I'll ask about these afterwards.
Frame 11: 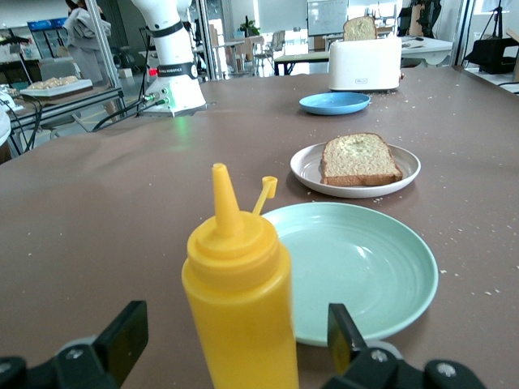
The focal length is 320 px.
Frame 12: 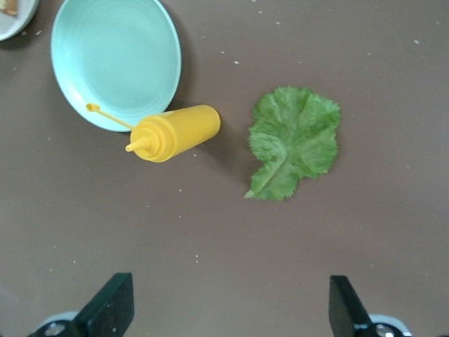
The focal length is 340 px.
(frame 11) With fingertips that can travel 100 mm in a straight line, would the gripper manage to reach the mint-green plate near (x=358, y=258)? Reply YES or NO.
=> NO
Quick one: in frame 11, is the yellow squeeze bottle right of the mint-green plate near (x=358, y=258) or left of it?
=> left
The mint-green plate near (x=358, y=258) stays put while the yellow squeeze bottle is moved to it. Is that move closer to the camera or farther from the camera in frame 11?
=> farther
